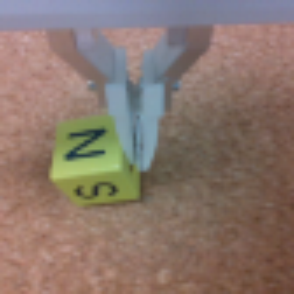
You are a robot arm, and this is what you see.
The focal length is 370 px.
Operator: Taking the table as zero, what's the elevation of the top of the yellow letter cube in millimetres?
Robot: It reaches 41 mm.
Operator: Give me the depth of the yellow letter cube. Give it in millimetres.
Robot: The depth is 167 mm.
